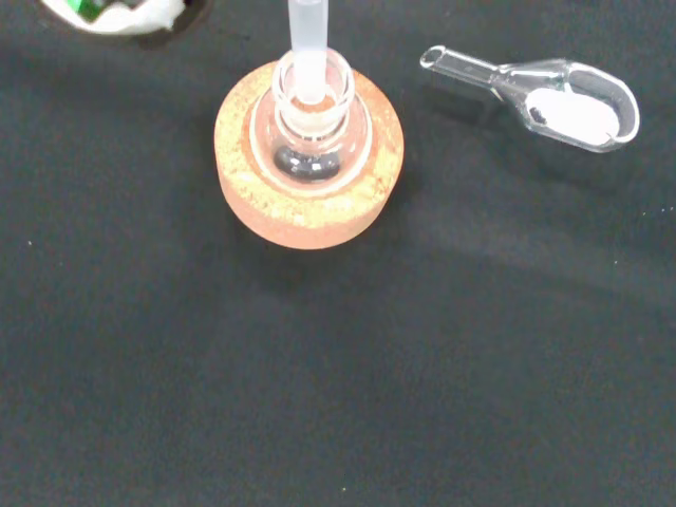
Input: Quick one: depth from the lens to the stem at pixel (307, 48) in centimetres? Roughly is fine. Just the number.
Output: 21
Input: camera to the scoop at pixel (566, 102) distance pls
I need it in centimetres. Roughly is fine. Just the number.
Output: 31
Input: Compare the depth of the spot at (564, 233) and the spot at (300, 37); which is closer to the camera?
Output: spot at (300, 37)
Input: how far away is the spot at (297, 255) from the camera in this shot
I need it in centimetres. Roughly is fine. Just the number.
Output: 28
